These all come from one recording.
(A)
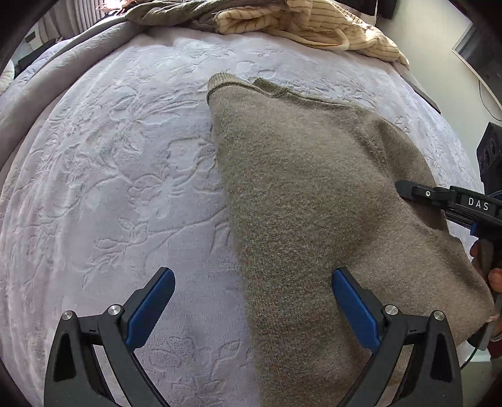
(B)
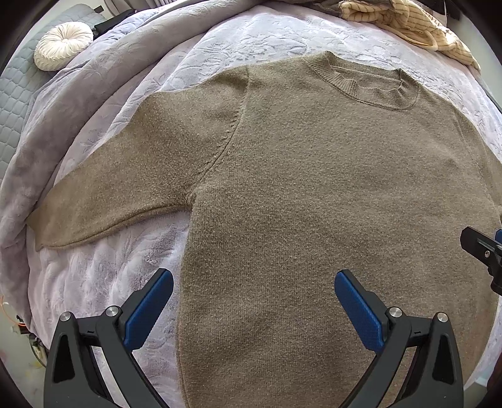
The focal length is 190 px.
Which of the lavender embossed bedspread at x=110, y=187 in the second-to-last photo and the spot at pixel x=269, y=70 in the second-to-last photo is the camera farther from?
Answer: the spot at pixel x=269, y=70 in the second-to-last photo
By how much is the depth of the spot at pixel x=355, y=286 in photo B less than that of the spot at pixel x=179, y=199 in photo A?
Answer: 74 mm
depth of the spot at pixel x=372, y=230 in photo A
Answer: 127 mm
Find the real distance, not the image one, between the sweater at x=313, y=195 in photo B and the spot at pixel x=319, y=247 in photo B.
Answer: 65 mm
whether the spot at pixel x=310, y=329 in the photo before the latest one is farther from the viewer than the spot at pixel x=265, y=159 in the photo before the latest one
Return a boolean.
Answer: false
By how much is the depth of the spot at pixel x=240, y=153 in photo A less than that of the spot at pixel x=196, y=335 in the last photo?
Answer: 72 mm
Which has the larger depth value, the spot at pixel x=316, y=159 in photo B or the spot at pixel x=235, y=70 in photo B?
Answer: the spot at pixel x=235, y=70 in photo B
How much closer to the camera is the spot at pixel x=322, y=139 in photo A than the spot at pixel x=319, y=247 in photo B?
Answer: 68 mm
